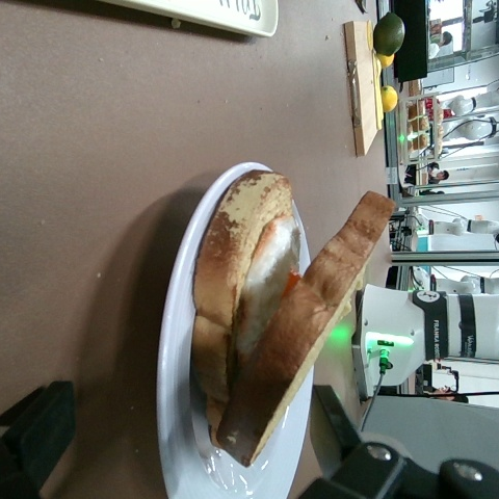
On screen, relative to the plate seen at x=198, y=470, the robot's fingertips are higher.
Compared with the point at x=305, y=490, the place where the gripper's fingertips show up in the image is higher.
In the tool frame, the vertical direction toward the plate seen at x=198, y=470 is down.
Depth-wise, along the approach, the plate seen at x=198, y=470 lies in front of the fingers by 0.017m.
